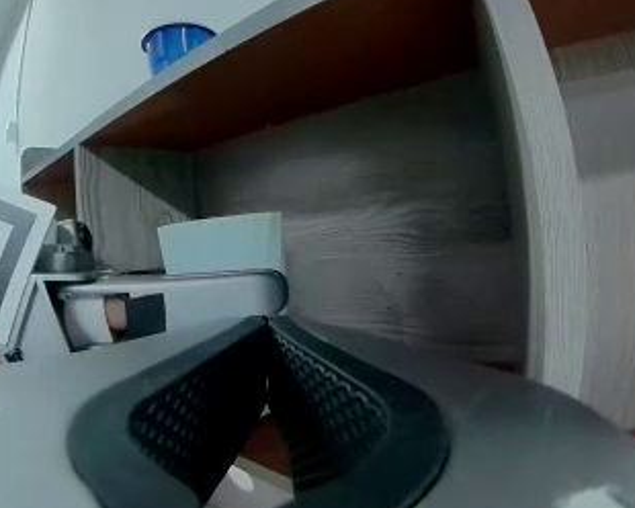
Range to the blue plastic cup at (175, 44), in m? roughly 0.192 meters
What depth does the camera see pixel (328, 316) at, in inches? roughly 10.9 inches
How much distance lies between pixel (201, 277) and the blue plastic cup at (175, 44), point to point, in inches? roughly 7.6 inches
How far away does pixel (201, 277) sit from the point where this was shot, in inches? roughly 5.7 inches
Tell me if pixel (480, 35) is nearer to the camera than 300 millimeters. yes
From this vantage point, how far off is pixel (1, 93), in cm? roughly 129.0 centimeters
